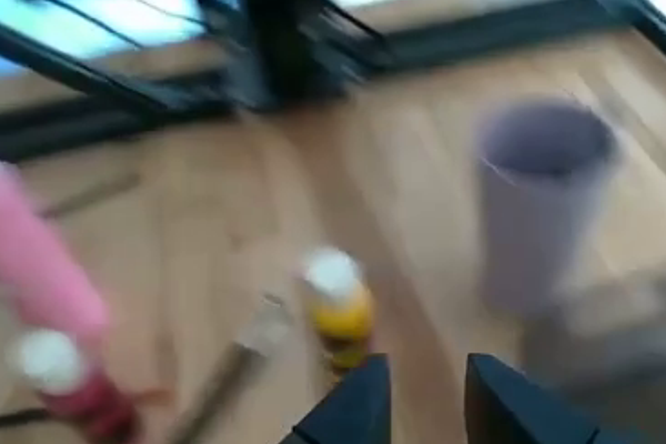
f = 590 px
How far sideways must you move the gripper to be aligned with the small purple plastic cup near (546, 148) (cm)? 8.7 right
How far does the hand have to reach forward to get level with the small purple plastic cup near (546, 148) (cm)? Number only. 25.4
